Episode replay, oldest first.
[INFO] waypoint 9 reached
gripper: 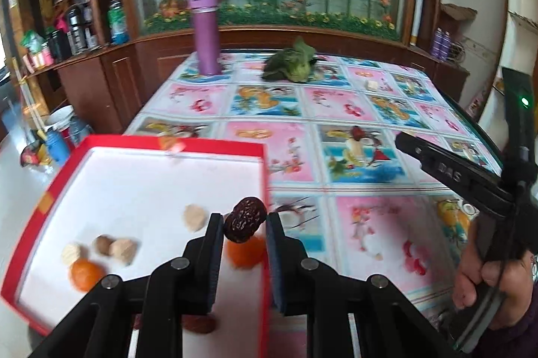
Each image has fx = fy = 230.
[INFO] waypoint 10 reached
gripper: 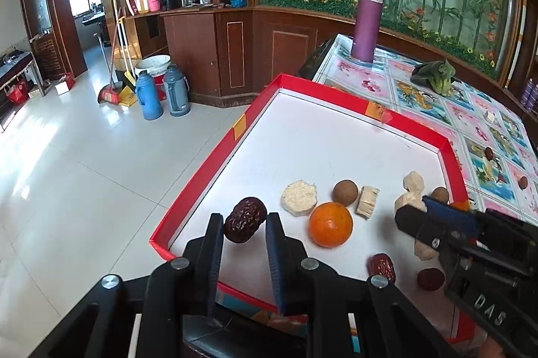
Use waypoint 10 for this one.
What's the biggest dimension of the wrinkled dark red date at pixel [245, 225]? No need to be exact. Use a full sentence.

Lengthwise, the wrinkled dark red date at pixel [245, 225] comes in at around 3 cm.

